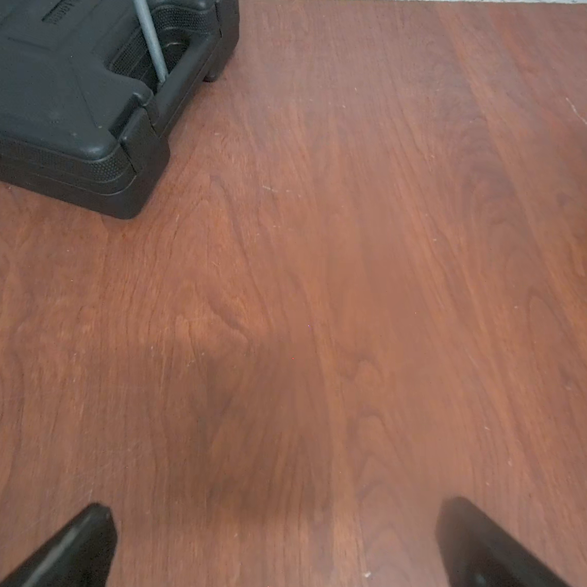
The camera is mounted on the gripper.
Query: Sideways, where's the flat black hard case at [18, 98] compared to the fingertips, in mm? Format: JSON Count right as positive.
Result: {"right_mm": -167}
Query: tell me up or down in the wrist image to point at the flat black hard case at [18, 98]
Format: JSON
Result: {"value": "up"}
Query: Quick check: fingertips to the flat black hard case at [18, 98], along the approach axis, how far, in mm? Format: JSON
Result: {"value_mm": 192}
